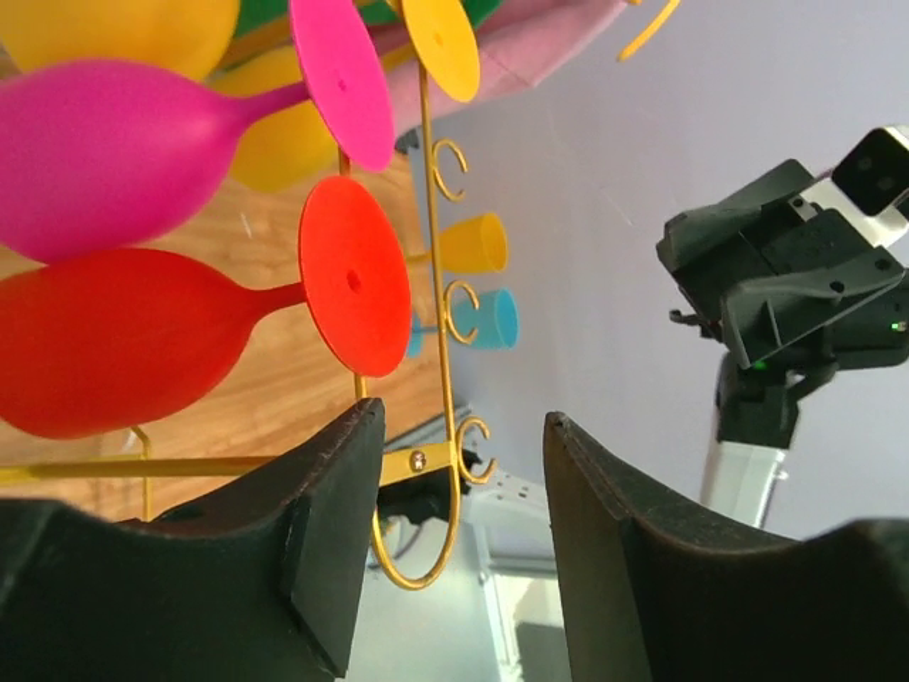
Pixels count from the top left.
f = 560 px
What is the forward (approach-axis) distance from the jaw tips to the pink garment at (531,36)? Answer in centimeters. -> 37.6 cm
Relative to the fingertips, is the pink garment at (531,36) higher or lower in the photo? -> Higher
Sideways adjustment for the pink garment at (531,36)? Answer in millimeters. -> Right: 45 mm
